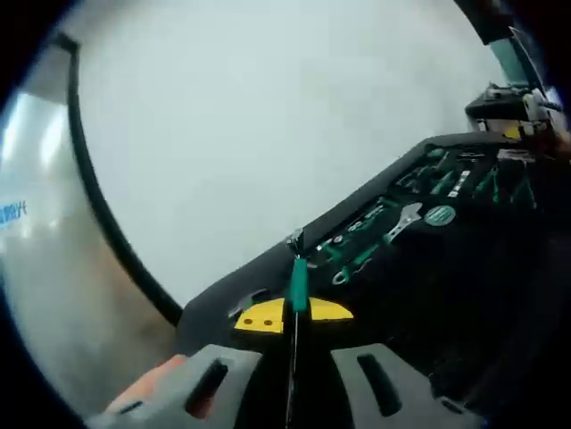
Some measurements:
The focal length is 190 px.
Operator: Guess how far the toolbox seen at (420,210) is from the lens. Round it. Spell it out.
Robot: twenty-six centimetres
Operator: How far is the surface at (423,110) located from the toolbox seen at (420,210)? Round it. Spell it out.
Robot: seventy-five centimetres
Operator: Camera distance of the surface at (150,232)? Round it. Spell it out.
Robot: forty-seven centimetres
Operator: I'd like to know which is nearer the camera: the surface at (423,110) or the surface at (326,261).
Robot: the surface at (326,261)
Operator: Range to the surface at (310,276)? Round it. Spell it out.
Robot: twenty-nine centimetres
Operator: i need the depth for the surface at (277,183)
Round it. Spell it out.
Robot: fifty-five centimetres
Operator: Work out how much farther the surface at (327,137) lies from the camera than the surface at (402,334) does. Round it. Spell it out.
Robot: forty-three centimetres
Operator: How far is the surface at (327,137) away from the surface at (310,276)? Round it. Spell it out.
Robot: forty-four centimetres
